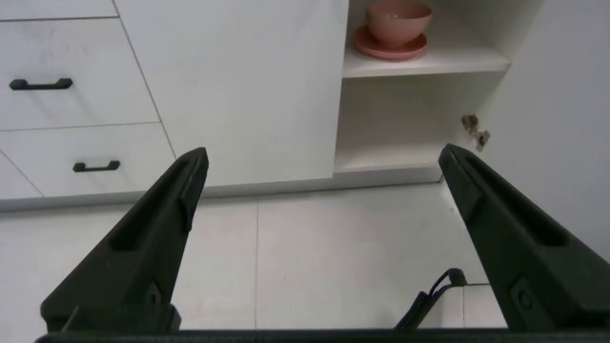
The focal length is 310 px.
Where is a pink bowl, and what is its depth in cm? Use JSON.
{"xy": [393, 19], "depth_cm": 64.7}
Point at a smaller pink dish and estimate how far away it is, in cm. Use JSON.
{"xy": [367, 44], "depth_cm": 69.4}
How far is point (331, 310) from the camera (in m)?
0.703
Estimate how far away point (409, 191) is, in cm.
92.8
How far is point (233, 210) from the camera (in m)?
0.876
